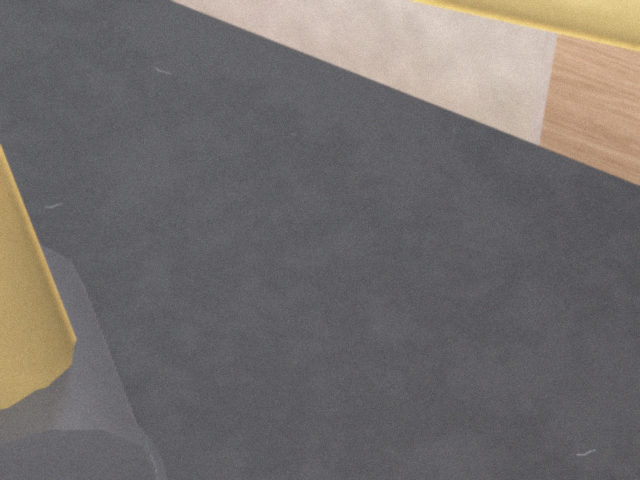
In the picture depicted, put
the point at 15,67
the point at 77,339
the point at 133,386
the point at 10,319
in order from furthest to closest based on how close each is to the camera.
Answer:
the point at 15,67 > the point at 133,386 > the point at 77,339 > the point at 10,319

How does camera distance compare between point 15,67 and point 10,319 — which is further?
point 15,67

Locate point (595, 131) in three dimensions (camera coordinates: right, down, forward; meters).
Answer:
(0.348, -0.137, 1.959)

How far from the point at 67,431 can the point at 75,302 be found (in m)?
0.081

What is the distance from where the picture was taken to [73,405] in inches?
23.47

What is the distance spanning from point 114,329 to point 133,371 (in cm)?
3.0

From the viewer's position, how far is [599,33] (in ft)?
1.387

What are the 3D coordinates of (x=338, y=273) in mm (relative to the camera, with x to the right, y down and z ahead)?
(10, 18, 839)

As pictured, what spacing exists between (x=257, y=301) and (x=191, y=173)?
106 millimetres

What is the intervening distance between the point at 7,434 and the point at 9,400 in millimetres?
14

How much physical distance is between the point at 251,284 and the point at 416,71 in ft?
3.619

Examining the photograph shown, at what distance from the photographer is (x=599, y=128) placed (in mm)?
1963

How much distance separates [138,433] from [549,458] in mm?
229

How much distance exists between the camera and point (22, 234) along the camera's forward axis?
1.833 feet

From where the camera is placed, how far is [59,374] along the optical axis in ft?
1.985

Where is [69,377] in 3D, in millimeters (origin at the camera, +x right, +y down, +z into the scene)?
(-98, 54, 607)

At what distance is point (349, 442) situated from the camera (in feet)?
2.495

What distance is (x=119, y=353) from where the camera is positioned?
31.36 inches

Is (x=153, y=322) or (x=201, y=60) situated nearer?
(x=153, y=322)

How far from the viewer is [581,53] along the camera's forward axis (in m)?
2.067

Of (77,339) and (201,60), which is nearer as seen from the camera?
(77,339)

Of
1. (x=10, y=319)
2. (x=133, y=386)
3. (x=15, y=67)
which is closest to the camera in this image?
(x=10, y=319)

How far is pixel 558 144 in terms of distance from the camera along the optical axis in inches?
76.41
